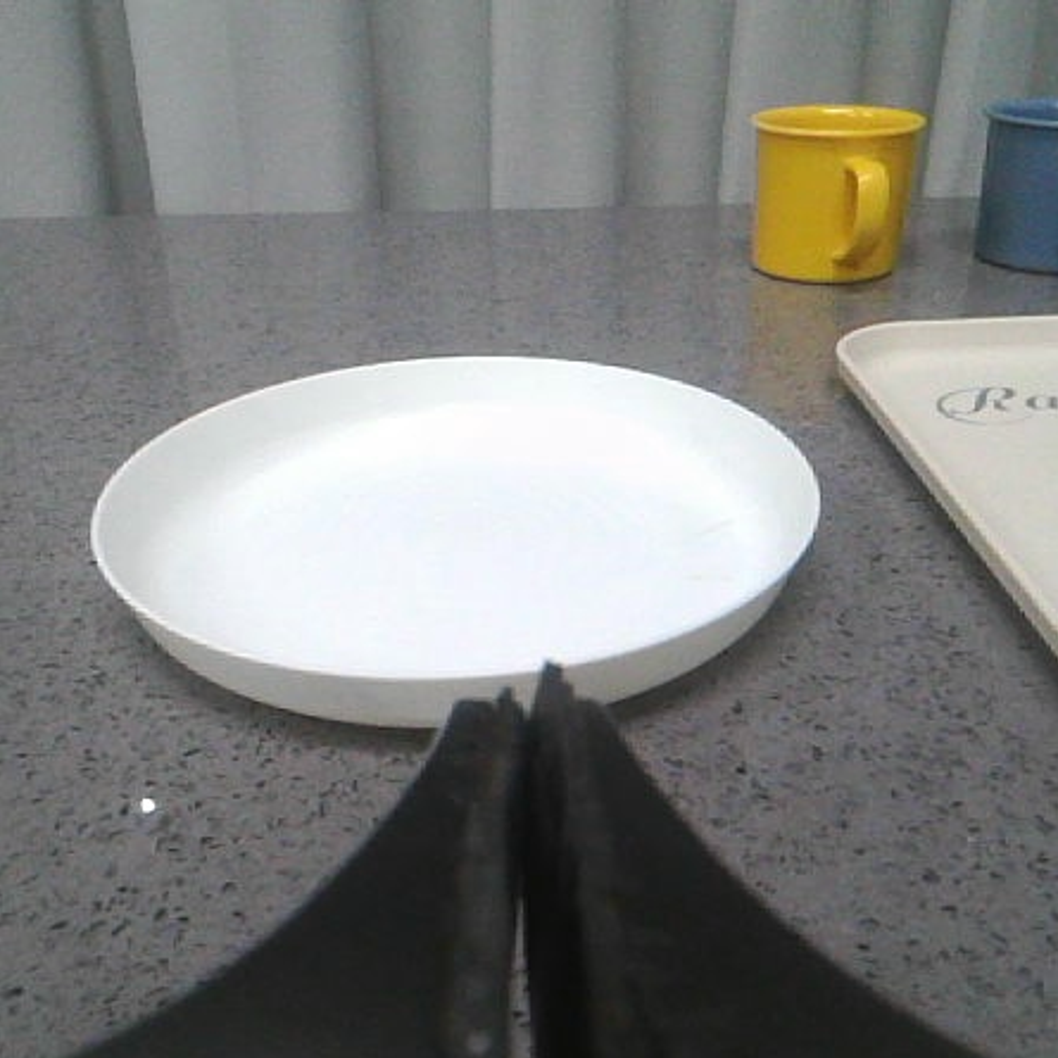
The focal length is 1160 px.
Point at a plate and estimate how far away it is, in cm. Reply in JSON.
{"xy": [369, 545], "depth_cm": 32.0}
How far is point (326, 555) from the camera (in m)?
0.32
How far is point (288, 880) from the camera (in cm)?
20.6
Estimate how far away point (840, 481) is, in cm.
35.3
